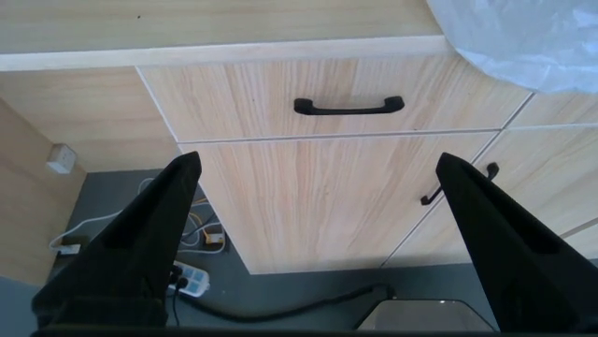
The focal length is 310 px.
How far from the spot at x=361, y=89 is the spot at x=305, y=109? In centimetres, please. 6.6 cm or so.
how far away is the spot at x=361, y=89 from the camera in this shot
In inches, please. The depth is 13.6 in.
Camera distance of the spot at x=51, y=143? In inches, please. Roughly 40.4 in from the viewpoint.
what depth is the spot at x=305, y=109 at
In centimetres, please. Somewhere near 35.0 cm.
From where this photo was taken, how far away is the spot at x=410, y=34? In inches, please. Its depth is about 11.5 in.
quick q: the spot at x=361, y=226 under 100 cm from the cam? Yes.
